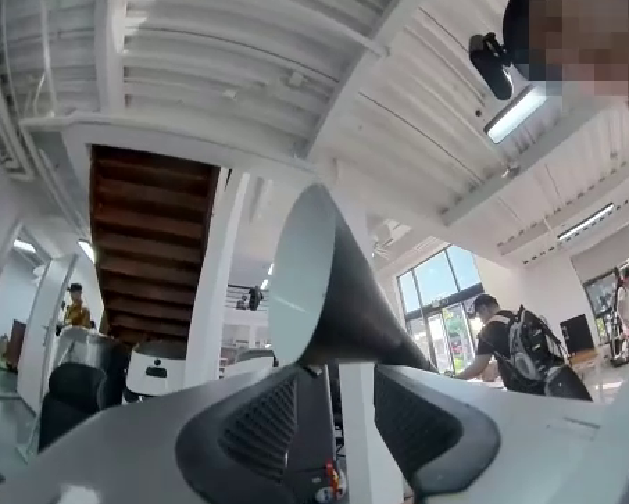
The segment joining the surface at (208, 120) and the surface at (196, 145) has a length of 0.23m.
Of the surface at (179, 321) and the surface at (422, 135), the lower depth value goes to the surface at (422, 135).
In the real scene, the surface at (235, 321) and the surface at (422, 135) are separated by 6.40m, point to point.
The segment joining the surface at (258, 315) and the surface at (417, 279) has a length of 5.77m.
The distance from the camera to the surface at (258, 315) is 6.33m.
